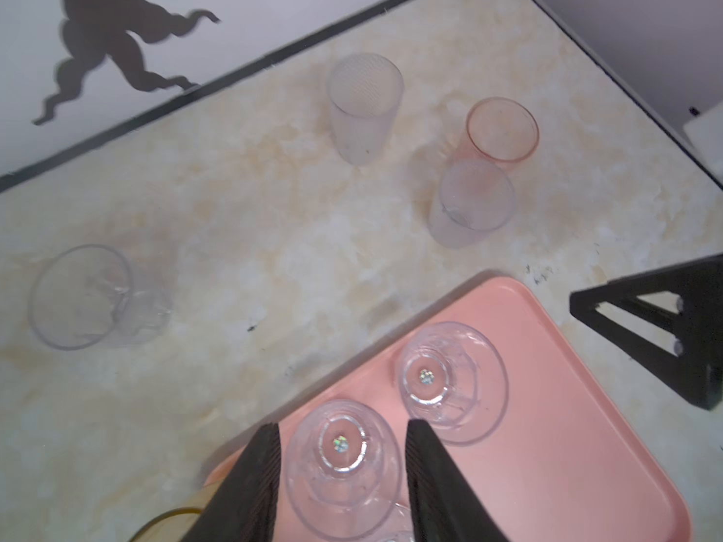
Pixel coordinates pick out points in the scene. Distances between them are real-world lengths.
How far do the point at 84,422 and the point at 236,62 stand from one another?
45.3cm

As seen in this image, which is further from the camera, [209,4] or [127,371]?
[209,4]

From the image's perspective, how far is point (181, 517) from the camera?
182 millimetres

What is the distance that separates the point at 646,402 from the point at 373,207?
1.106ft

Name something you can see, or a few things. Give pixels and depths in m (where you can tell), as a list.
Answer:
- clear glass (342,478)
- tray (576,458): 0.336 m

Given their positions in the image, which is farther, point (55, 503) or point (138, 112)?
point (138, 112)

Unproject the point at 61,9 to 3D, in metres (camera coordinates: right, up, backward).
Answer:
(-0.313, 0.255, -0.308)

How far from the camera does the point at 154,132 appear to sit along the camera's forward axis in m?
0.399

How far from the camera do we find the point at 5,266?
34.3 centimetres

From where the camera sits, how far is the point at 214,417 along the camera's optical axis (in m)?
0.322

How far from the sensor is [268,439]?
8.5cm

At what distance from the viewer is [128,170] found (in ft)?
1.257

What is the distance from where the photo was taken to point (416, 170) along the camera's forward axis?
41.1cm

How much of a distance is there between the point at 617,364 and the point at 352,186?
336 millimetres

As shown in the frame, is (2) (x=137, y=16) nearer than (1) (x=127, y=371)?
No

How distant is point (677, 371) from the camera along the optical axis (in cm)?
18.2

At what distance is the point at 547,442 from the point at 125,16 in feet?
2.026

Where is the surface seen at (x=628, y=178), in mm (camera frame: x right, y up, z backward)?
(329, 109, -426)
